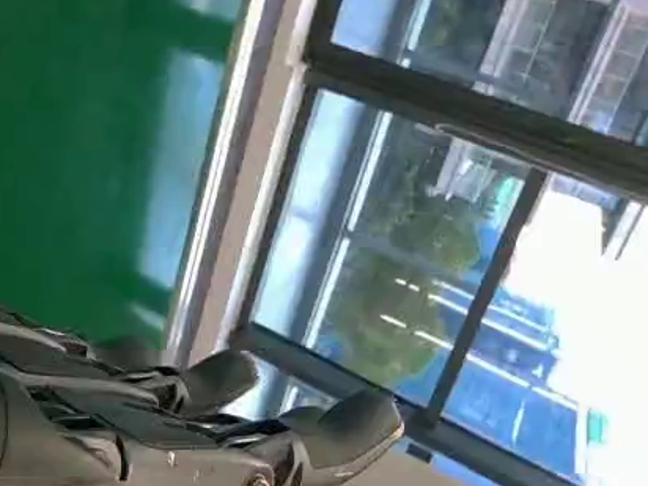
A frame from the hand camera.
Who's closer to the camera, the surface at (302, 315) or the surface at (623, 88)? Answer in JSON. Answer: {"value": "surface at (623, 88)"}
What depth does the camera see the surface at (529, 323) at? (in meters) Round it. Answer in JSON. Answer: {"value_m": 3.0}
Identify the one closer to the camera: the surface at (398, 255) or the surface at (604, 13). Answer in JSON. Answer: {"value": "surface at (604, 13)"}
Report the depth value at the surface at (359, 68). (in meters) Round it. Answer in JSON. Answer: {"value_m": 2.9}
